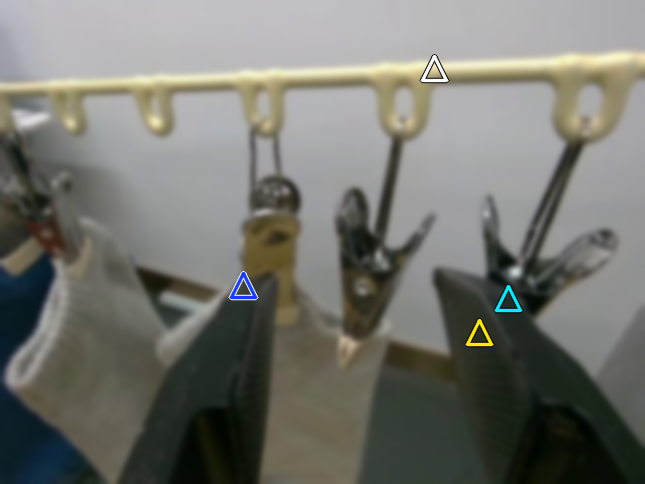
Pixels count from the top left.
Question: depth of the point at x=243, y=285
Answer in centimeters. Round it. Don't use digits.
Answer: Nine centimetres.

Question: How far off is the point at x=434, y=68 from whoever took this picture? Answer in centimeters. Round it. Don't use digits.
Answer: Thirteen centimetres.

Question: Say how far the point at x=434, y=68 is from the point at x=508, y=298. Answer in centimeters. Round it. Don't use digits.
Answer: Nine centimetres.

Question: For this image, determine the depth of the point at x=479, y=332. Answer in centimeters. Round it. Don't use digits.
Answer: Eight centimetres.

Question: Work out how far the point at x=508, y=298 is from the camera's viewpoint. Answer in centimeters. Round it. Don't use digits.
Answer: Eight centimetres.

